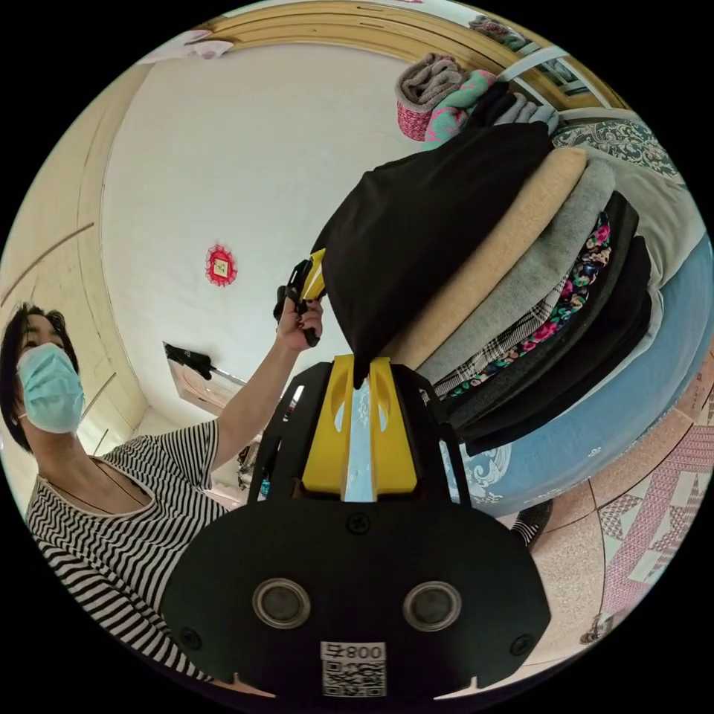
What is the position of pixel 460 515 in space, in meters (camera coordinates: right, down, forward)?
(0.027, 0.042, 0.044)

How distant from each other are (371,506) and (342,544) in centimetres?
1.3

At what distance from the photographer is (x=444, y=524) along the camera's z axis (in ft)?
0.140

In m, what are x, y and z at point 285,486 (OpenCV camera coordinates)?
(-0.024, 0.039, 0.057)

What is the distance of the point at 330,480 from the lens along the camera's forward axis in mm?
61

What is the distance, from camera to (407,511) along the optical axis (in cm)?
4.7

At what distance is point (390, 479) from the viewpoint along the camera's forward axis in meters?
0.061

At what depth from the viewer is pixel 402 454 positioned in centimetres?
6.9

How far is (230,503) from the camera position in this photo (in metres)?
2.659

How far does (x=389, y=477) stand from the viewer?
62mm

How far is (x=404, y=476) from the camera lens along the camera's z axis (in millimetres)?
62

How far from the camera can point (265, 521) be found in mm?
43

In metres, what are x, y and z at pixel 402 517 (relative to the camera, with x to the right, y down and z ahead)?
(0.011, 0.040, 0.045)
